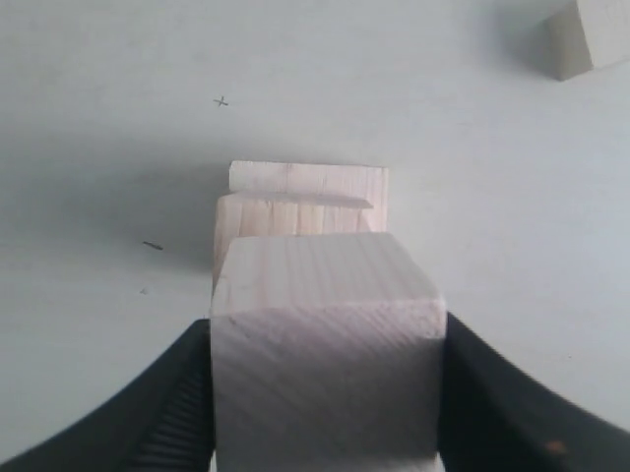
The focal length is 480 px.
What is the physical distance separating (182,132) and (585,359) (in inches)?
11.91

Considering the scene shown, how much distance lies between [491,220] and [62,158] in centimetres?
28.5

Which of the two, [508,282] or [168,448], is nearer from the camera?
[168,448]

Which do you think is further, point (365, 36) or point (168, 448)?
point (365, 36)

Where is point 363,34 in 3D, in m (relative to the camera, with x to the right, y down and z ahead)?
(0.032, -0.116, 0.309)

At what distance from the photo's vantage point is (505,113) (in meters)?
0.31

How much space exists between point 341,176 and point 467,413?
0.528 feet

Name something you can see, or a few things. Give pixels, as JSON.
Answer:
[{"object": "tower", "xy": [300, 198]}]

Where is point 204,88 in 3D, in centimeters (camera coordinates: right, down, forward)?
(-7.1, -8.4, 31.7)

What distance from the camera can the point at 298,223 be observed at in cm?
18.3

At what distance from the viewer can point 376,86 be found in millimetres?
311

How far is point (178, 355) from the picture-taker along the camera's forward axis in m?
0.10

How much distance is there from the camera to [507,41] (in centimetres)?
30.5

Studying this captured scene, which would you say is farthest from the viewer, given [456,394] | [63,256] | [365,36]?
[63,256]

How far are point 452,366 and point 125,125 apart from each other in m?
0.29

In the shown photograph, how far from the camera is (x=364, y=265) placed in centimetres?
12.1

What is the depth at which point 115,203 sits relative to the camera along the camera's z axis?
0.33 m

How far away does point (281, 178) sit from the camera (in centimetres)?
24.0
